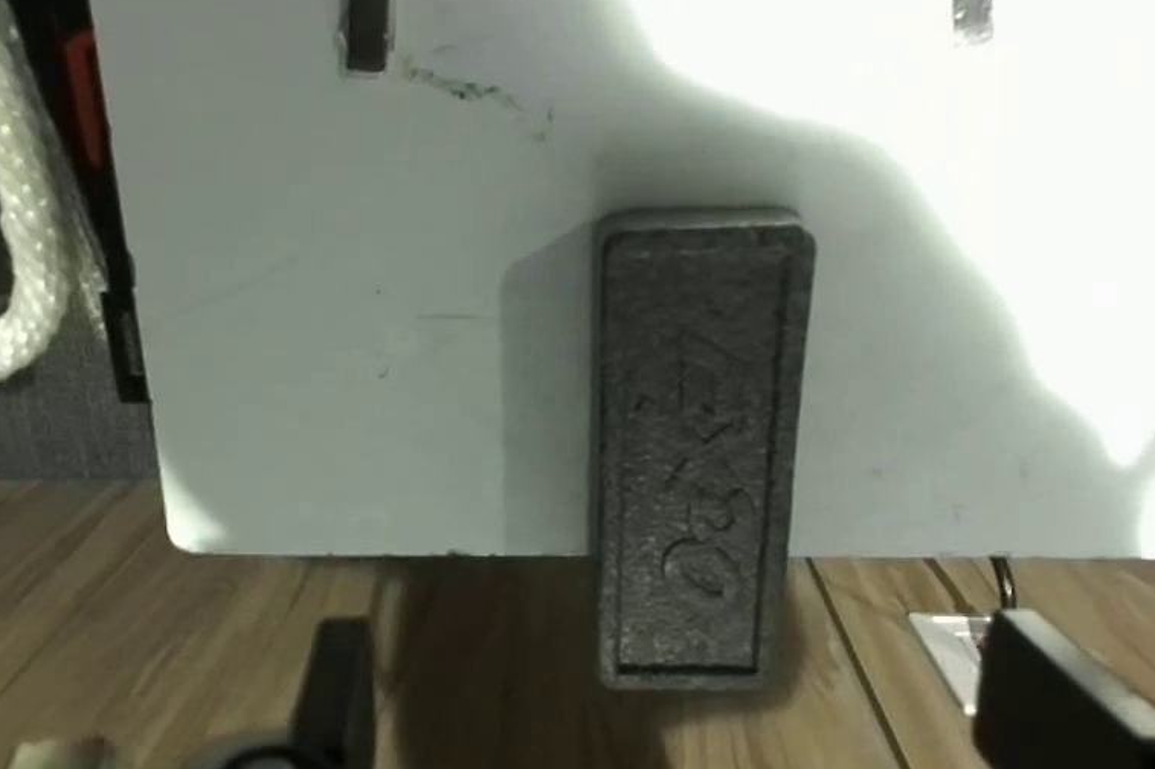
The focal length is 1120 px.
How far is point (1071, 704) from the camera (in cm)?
13.4
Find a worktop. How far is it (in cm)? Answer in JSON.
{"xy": [199, 661], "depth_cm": 84.9}
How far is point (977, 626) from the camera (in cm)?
85.1
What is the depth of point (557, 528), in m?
0.317
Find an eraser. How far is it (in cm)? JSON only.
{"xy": [704, 449], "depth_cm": 28.1}
